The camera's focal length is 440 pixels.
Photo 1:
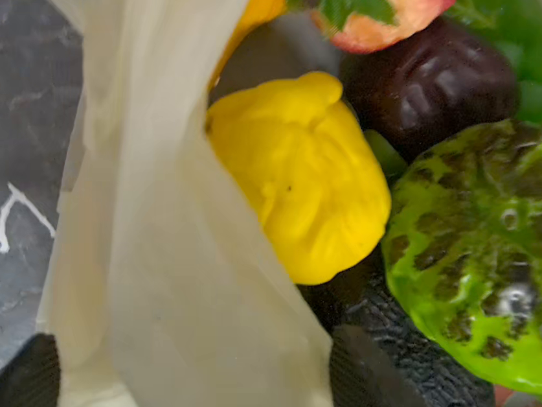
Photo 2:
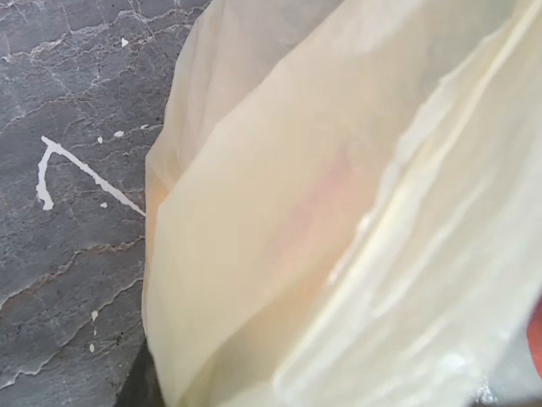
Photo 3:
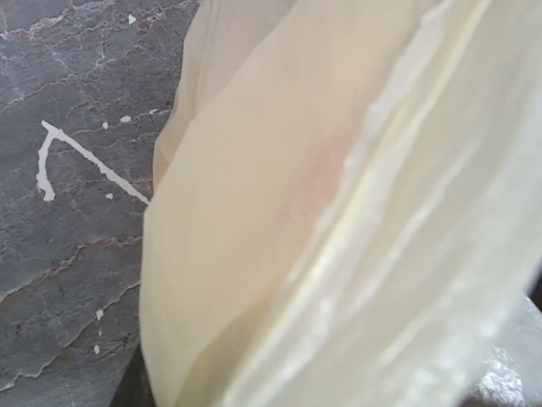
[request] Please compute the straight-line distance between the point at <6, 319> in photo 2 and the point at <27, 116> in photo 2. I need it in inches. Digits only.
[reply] 2.7
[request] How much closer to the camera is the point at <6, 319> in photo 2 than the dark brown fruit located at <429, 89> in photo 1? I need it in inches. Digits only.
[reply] 1.0
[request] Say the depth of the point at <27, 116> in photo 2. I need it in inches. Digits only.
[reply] 6.0
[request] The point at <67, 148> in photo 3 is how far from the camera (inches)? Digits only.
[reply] 5.6
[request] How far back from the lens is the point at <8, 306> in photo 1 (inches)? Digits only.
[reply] 6.7
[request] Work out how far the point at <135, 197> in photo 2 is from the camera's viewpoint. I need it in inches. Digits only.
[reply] 6.3
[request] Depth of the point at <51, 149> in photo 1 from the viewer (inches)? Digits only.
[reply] 6.6
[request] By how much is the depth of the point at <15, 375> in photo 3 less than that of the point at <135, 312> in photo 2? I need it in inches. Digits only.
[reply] 0.8
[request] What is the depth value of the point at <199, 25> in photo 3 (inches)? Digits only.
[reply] 6.0
